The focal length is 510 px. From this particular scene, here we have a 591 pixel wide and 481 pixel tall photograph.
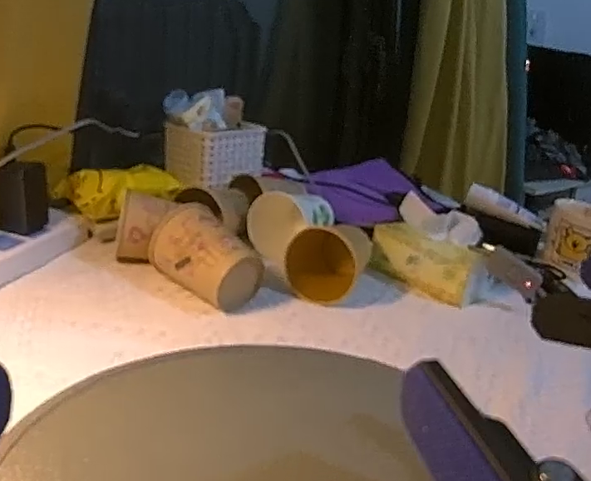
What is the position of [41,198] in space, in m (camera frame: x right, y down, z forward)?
(-0.247, -0.041, 0.455)

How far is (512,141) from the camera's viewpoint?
4.000 ft

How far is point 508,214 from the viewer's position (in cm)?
64.4

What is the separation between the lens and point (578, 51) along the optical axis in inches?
69.37

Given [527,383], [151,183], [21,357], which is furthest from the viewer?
[151,183]

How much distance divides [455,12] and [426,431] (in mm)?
1246

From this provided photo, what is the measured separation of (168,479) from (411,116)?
3.670 feet

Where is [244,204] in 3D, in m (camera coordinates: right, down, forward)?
(-0.056, -0.040, 0.566)

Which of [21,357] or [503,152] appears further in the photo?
[503,152]

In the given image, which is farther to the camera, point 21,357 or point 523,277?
point 523,277

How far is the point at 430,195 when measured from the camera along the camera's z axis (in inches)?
28.53

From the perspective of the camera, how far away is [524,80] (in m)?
1.198

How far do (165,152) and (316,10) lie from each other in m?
0.782

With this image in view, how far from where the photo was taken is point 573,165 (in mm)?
1616

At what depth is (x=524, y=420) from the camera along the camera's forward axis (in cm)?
32.2

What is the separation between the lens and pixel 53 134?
450 millimetres

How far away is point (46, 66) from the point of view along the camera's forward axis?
0.439 metres

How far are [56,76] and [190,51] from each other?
48.4cm

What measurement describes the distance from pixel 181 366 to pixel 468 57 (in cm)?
110.9

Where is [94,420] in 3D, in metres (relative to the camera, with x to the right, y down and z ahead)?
(-0.113, 0.106, 0.266)

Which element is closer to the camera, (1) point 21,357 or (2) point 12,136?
(1) point 21,357

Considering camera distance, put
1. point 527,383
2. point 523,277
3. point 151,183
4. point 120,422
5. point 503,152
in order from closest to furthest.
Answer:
point 120,422 < point 527,383 < point 523,277 < point 151,183 < point 503,152

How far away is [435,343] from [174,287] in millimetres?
235
